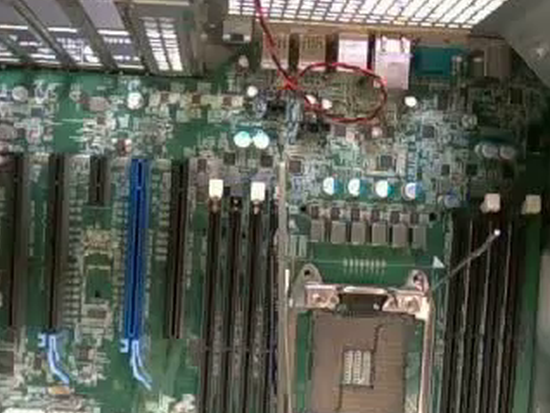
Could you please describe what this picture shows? A green computer motherboard inside a metal case, with an open processor socket, memory slots, expansion slots including a blue one, and a thin red wire near the rear ports.
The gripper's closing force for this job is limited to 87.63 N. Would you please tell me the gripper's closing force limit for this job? 87.63 N
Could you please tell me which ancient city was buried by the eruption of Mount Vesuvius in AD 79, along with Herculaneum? Pompeii
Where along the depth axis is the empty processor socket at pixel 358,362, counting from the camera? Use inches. 13.7in
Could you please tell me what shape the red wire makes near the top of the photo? A rounded loop
